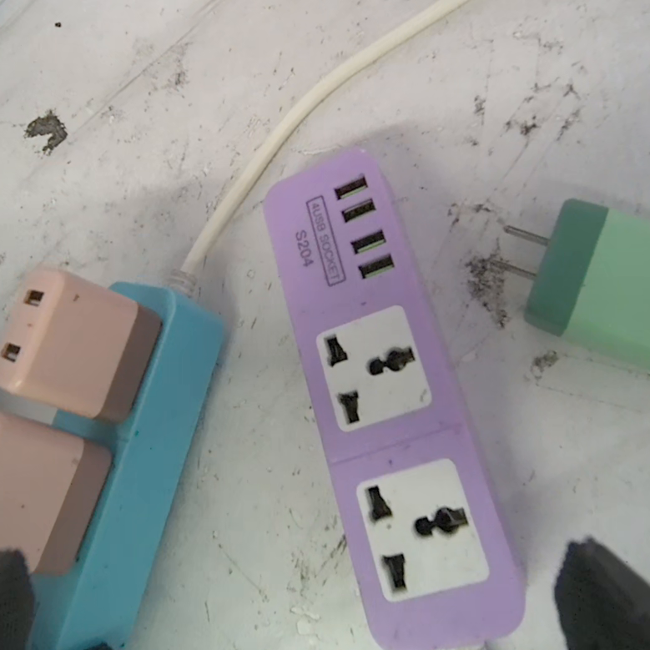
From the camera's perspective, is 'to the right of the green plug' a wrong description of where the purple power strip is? yes
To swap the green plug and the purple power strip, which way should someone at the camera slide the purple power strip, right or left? right
